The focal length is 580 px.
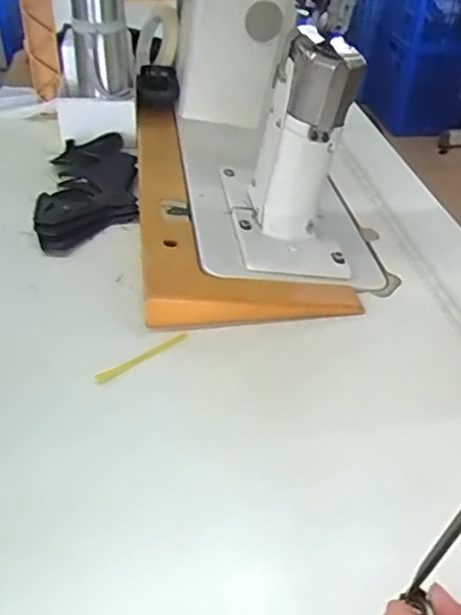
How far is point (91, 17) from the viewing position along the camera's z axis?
670 millimetres

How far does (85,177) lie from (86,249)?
0.120 meters

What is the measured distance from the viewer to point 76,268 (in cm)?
53.8

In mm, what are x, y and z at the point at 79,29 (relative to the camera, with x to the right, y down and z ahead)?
(-181, -334, 697)

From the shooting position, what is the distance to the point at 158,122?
758 millimetres

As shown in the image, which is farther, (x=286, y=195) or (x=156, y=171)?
(x=156, y=171)

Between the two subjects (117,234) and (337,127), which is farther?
(117,234)

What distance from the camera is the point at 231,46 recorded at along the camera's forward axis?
2.380ft

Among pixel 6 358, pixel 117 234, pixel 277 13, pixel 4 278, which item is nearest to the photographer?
pixel 6 358

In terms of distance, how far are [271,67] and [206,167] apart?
7.64 inches

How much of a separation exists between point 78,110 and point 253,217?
29.2cm

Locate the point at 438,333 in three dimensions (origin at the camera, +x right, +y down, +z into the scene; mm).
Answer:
(175, 22, 490)

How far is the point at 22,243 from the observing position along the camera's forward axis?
0.571m

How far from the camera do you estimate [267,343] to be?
1.595ft

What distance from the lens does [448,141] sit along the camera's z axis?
2.680 metres

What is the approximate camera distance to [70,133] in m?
0.732

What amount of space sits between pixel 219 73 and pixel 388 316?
0.415m

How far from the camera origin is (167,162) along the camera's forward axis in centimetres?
66.7

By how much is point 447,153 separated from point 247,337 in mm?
2466

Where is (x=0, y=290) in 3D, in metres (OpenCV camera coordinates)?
(-0.197, -0.015, 0.499)

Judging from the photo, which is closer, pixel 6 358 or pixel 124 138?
pixel 6 358

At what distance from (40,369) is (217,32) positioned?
18.61 inches

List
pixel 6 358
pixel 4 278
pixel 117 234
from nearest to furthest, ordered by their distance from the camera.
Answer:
1. pixel 6 358
2. pixel 4 278
3. pixel 117 234
